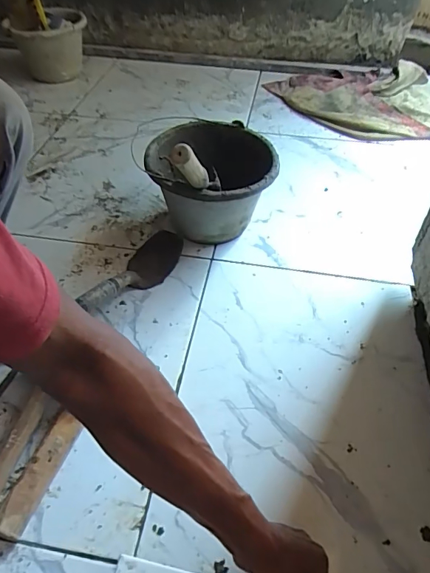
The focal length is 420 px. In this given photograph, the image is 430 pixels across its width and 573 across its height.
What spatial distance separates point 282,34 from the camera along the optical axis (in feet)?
4.569

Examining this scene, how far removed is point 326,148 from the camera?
3.584ft

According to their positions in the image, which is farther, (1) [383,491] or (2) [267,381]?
(2) [267,381]

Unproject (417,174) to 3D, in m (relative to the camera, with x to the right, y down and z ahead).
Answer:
(0.507, -0.281, 1.058)

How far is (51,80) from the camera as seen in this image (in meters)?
1.330

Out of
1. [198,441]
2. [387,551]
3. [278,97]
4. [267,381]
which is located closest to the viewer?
[198,441]

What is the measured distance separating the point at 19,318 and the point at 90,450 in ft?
1.210

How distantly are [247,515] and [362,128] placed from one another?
42.43 inches

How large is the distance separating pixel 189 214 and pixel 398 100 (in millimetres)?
888

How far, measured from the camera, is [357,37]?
1404 mm

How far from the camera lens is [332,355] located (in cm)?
67.0

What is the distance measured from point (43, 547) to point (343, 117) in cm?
117.1

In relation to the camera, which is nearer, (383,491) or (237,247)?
(383,491)

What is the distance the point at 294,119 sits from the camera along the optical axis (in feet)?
3.882

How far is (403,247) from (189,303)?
1.427 ft

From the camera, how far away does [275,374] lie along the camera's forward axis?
0.641m

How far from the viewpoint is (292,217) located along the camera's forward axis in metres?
0.907

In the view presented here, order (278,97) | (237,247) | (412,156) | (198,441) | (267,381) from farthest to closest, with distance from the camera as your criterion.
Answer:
(278,97) > (412,156) > (237,247) > (267,381) > (198,441)

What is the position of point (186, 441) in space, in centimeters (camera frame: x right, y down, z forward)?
(-2.4, 12.9, 34.9)

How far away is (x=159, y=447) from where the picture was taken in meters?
0.345

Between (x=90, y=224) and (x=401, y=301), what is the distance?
624 millimetres

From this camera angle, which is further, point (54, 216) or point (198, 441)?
point (54, 216)

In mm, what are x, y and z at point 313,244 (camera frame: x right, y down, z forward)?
(199, -86, 851)
